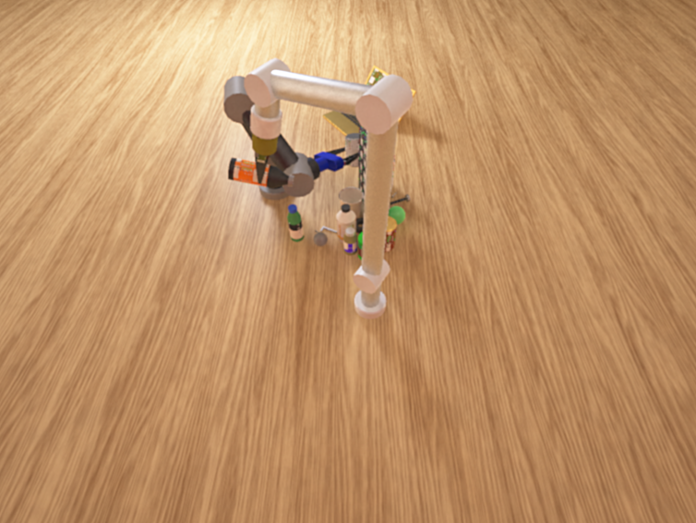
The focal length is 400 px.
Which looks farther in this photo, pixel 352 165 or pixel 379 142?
pixel 352 165

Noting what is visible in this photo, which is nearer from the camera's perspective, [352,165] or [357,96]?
[357,96]

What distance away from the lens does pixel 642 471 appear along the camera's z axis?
939 millimetres

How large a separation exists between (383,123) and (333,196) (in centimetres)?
87.4

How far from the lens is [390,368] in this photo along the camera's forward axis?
110.7cm

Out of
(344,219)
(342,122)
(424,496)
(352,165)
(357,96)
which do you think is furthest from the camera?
(342,122)

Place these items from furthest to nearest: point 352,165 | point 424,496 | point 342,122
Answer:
point 342,122, point 352,165, point 424,496

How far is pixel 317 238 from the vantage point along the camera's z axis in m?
1.35

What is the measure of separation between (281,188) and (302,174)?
274mm

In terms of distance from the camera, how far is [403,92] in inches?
26.96

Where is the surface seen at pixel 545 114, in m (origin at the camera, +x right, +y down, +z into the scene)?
(0.937, -0.702, 1.883)

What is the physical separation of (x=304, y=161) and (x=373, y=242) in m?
0.51

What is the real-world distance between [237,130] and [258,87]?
1.09m

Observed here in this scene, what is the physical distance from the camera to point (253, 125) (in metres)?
0.92

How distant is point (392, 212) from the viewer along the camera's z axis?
55.20 inches

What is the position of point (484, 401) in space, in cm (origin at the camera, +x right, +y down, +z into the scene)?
(35.6, 36.4, 104.6)

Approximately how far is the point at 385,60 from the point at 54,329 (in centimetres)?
203.3

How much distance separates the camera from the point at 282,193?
59.75 inches

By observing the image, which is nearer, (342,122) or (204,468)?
(204,468)

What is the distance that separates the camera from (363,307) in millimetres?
1190

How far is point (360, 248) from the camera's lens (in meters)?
1.30

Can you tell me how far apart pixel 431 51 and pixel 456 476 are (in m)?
2.23

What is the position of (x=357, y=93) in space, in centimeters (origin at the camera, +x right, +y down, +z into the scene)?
(1.7, -29.8, 70.1)
